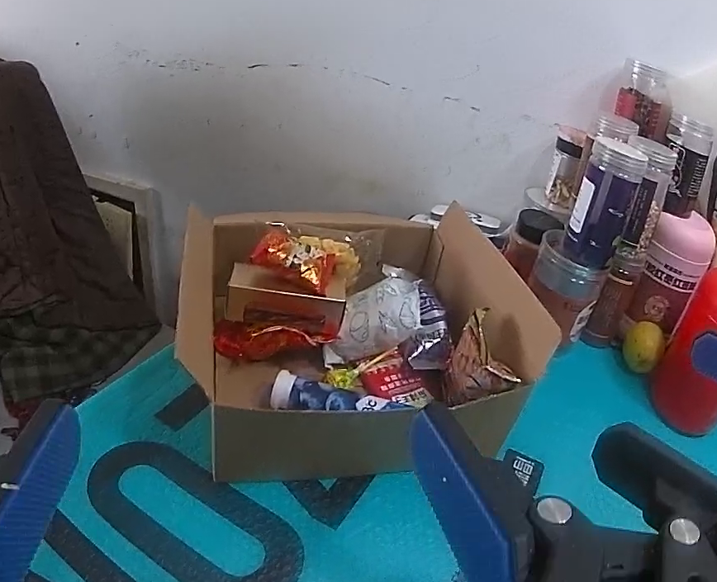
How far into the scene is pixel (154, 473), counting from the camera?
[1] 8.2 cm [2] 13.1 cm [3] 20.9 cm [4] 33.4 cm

4

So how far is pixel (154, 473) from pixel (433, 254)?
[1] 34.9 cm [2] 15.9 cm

1

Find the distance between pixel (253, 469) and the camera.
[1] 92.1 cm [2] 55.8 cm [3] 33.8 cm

3

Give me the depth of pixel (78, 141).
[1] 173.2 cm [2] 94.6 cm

2

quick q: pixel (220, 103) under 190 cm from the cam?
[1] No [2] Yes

2

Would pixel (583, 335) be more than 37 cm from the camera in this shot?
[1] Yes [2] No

1

